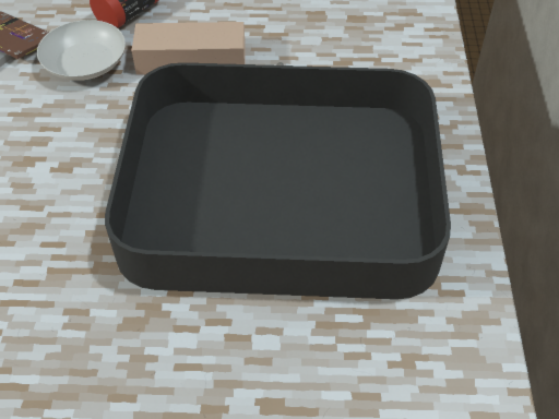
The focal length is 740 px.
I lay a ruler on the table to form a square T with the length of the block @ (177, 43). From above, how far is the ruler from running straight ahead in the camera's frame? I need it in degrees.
approximately 1°
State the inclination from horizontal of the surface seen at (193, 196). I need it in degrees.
approximately 0°
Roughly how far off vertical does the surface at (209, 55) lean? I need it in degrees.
approximately 1°
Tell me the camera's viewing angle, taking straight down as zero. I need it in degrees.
approximately 38°
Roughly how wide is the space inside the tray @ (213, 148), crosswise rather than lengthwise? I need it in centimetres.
approximately 28 centimetres
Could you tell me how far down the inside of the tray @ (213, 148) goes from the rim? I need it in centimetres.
approximately 6 centimetres
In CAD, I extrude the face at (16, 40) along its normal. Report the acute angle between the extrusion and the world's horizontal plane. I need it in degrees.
approximately 78°
